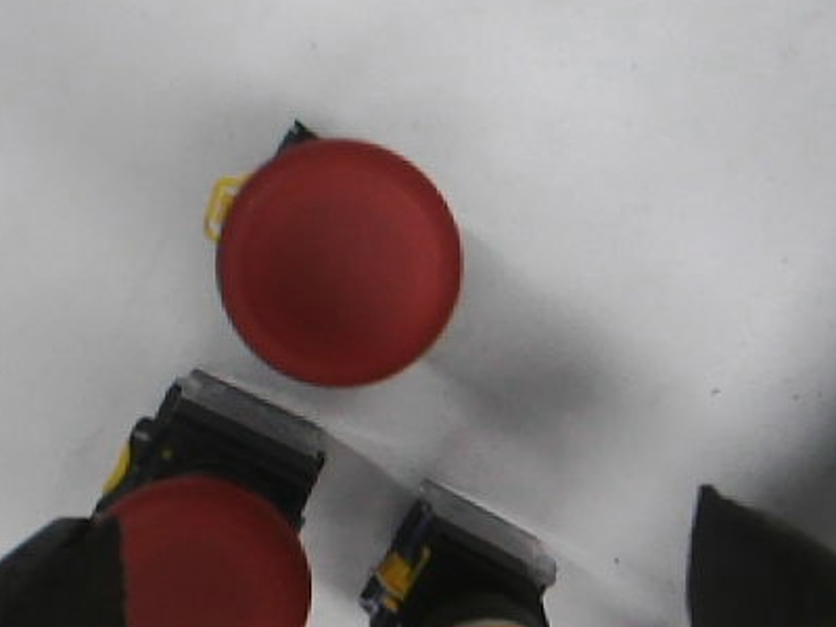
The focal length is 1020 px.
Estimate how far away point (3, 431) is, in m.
0.238
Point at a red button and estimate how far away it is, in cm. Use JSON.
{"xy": [341, 260], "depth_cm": 16.0}
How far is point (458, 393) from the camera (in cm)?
24.4
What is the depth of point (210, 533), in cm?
16.7
